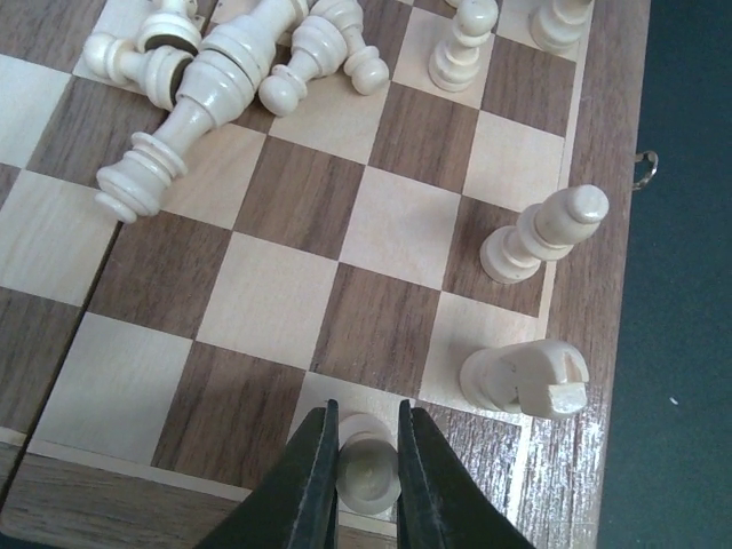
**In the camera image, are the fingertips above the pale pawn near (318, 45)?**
No.

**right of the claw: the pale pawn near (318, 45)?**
No.

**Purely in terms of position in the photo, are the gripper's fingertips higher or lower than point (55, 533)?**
Higher.

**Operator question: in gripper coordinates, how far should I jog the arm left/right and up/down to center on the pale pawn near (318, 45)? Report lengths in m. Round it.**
0.02 metres to the left, 0.08 metres up.

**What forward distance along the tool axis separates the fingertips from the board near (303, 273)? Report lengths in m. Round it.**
Approximately 0.04 metres.

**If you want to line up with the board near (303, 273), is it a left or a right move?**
Left.

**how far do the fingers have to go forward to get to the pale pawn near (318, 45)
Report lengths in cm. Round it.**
Approximately 7 centimetres.

